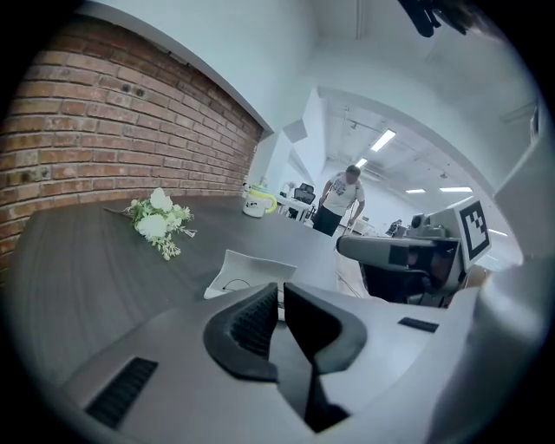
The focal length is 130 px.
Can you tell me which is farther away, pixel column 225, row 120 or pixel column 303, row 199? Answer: pixel column 303, row 199
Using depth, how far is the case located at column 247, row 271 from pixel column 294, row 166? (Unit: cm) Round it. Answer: 260 cm
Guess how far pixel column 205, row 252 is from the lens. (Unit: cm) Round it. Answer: 30 cm
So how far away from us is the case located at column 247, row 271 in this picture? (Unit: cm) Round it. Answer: 28 cm
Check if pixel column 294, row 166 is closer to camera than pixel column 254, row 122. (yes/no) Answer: no
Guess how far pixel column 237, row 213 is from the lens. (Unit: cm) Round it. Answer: 64 cm
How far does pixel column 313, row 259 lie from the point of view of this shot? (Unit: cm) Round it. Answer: 47 cm
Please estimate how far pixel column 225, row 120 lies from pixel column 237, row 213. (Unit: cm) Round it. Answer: 69 cm
